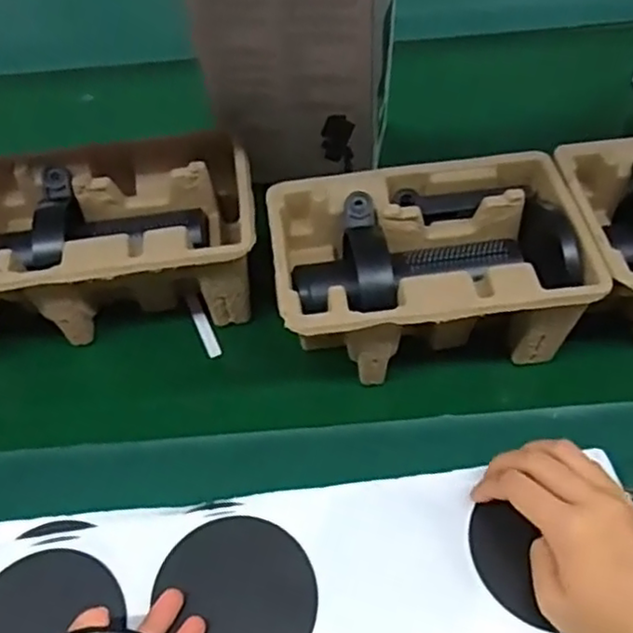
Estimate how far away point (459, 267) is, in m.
0.463
